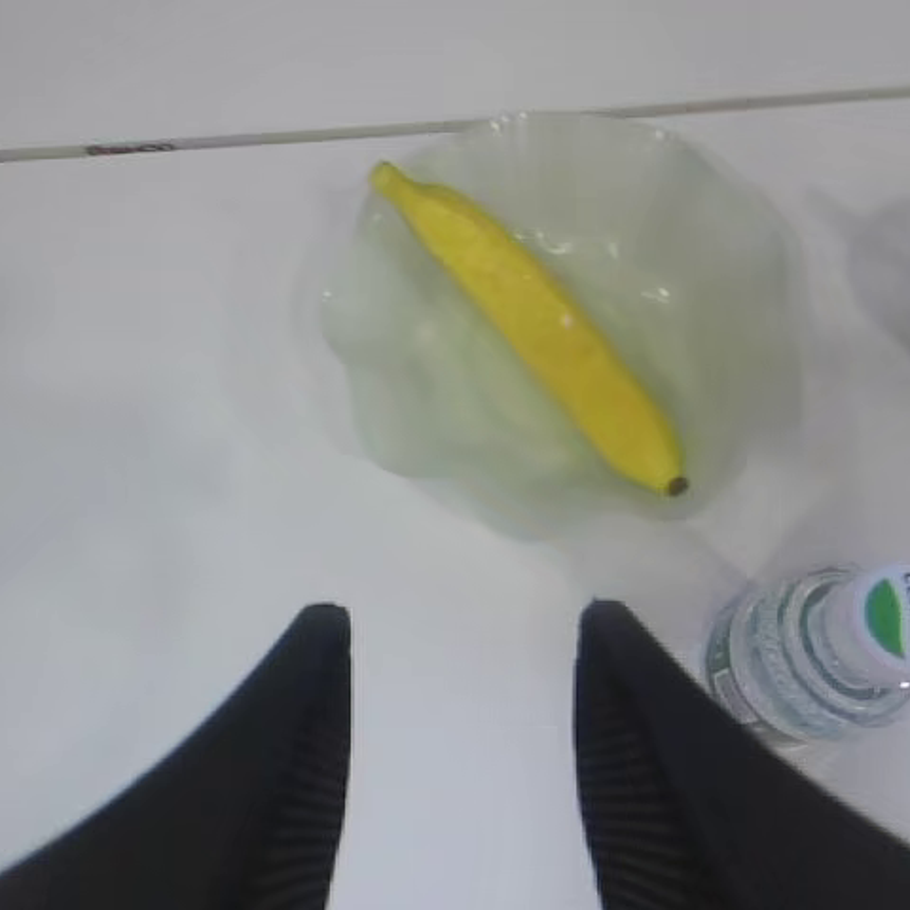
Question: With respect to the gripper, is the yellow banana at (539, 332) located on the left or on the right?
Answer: Pretty sure it's right.

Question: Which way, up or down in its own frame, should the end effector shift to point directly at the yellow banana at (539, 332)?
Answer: You'd move down.

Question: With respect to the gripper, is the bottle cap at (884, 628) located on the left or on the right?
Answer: Pretty sure it's right.

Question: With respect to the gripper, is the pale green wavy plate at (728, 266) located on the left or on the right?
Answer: Pretty sure it's right.

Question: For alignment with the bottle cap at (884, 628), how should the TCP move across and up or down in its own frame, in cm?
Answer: It's 12 centimetres to the right and 7 centimetres down in the gripper's frame.

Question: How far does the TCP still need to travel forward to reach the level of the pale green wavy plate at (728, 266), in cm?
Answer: Something like 35 centimetres.

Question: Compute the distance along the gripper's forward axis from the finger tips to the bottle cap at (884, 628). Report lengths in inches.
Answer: Roughly 5 inches ahead of the tips.

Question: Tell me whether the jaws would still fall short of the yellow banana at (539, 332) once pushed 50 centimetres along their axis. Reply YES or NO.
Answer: NO.

